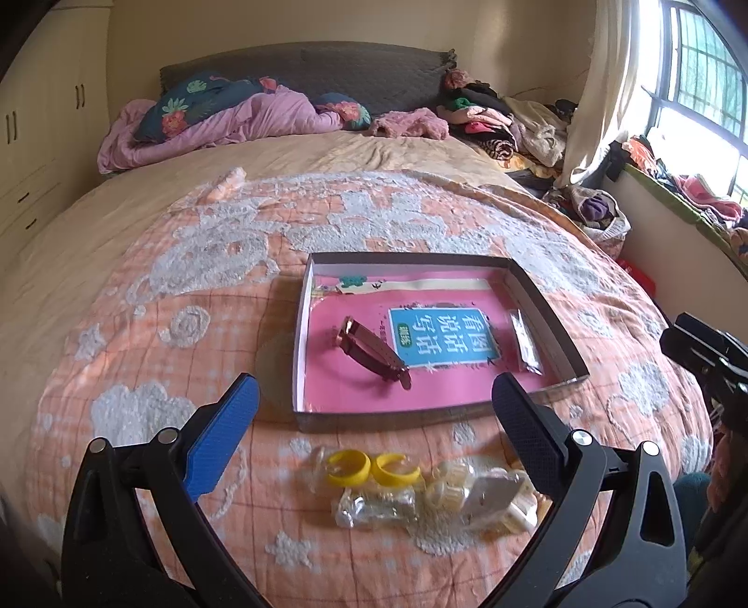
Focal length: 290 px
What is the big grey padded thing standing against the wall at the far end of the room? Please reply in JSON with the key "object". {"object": "headboard"}
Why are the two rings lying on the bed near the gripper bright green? They aren't green; the two rings are yellow.
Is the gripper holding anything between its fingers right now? No, its fingers are open and nothing is gripped between them.
